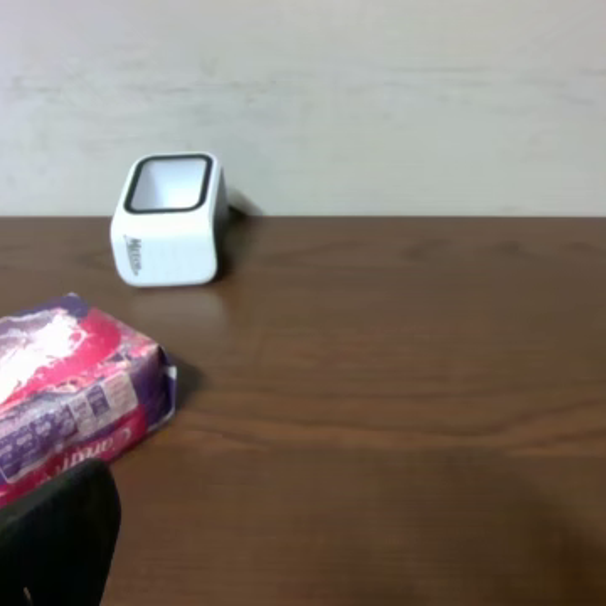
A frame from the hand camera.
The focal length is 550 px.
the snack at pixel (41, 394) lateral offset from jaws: left by 175 mm
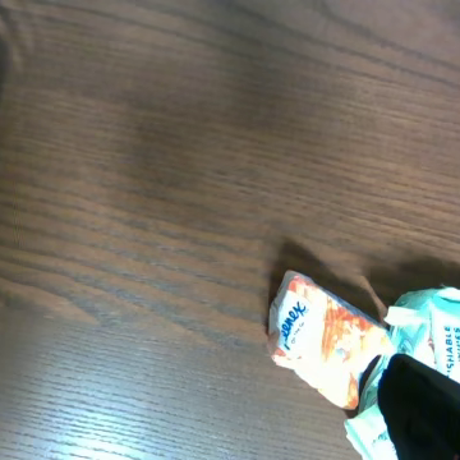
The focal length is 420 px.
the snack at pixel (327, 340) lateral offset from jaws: right by 79 mm
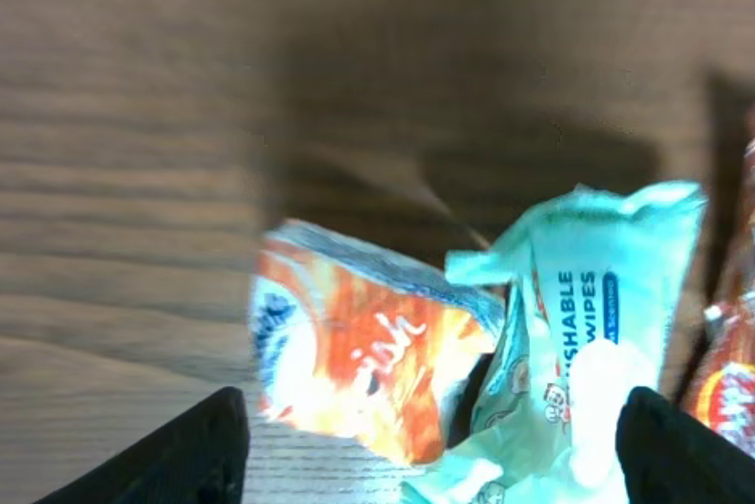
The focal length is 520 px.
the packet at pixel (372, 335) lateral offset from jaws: left by 15 mm
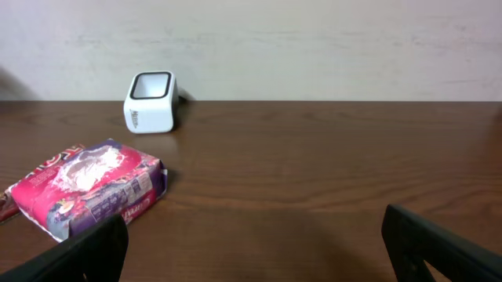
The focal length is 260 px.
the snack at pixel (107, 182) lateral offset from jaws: left by 158 mm
